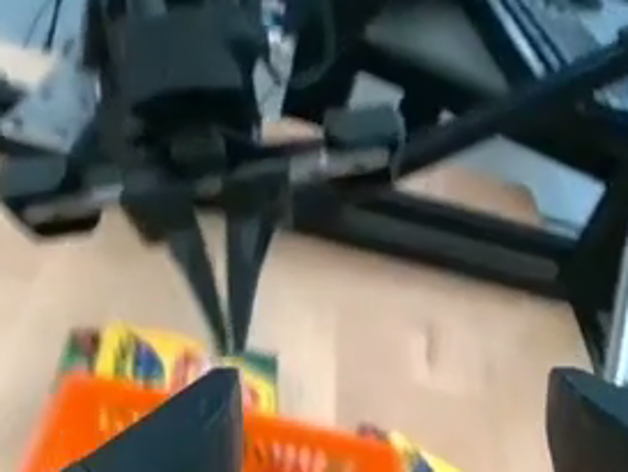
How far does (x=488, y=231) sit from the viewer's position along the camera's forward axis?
59.4cm

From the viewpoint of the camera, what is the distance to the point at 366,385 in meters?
0.444

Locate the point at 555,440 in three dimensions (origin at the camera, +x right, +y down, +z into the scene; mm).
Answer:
(34, 29, 104)

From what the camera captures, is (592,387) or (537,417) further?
(537,417)

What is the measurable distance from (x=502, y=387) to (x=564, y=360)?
0.226ft

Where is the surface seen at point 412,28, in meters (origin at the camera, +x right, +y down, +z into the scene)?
(0.109, -0.226, 0.822)

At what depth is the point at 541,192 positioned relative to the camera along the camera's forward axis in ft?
2.361

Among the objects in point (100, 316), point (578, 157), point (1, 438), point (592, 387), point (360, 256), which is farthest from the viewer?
point (578, 157)

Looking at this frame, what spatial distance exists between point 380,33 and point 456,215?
286mm

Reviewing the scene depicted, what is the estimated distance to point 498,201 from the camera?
0.675 meters

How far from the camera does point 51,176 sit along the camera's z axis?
327 millimetres

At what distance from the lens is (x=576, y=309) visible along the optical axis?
57.1cm

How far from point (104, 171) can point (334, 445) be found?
16.2 centimetres

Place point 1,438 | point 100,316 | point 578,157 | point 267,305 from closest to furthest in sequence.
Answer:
point 1,438 < point 100,316 < point 267,305 < point 578,157

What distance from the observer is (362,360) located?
18.13 inches

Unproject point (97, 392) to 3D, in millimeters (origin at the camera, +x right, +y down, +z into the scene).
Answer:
(-93, 68, 319)

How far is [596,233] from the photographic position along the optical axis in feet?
1.781

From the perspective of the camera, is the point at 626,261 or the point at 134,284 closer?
the point at 134,284

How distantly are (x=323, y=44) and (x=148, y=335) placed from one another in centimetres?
45.7

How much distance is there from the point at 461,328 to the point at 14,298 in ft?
0.946

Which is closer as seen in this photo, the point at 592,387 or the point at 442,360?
the point at 592,387

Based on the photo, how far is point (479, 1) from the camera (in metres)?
0.877

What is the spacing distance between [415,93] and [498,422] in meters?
0.438
